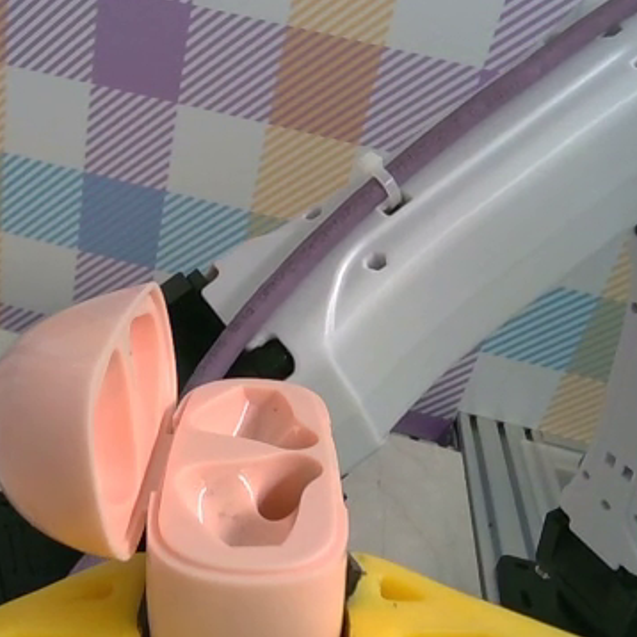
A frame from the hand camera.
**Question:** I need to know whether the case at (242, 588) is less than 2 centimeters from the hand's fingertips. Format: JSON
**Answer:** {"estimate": false}

